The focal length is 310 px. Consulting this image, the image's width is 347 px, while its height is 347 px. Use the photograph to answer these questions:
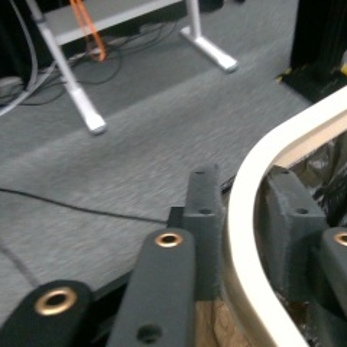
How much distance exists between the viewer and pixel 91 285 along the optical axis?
3.494ft

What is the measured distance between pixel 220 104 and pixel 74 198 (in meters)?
0.768

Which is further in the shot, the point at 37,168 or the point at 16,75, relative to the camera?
the point at 16,75

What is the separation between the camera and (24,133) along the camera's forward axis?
1.559 meters

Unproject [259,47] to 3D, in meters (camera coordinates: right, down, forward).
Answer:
(0.483, -0.710, 1.713)

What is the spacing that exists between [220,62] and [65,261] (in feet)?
3.896

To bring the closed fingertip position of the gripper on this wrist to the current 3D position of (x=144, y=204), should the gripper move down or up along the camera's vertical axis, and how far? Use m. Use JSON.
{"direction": "down", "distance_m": 0.111}

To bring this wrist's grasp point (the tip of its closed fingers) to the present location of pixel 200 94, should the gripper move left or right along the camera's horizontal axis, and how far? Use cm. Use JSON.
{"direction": "right", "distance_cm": 11.2}

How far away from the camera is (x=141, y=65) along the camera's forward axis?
174.7 cm

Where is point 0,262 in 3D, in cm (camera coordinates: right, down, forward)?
(-60.1, 31.3, 117.0)

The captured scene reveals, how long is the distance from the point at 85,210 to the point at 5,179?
41.8 centimetres

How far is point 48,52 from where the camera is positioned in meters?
1.685

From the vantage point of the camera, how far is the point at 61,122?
1.566m

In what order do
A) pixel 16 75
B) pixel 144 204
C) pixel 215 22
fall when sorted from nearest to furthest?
pixel 144 204 → pixel 16 75 → pixel 215 22

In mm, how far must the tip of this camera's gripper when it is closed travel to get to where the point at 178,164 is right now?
1193

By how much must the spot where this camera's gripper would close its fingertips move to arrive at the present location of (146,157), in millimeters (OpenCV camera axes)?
(-131, -78, 1241)

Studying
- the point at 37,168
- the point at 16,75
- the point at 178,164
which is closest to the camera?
the point at 178,164

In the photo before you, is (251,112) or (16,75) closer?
(251,112)

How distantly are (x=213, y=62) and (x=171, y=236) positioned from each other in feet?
5.679

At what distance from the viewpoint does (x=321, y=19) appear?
1.222 metres

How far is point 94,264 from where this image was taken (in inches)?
43.64

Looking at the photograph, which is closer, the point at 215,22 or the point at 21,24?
the point at 21,24

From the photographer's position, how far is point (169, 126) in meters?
1.440

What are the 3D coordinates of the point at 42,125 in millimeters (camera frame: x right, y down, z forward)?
(-619, -232, 1577)

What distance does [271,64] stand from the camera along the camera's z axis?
5.262ft

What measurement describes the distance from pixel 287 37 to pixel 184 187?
1.152m

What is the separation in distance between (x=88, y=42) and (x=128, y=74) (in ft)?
1.199
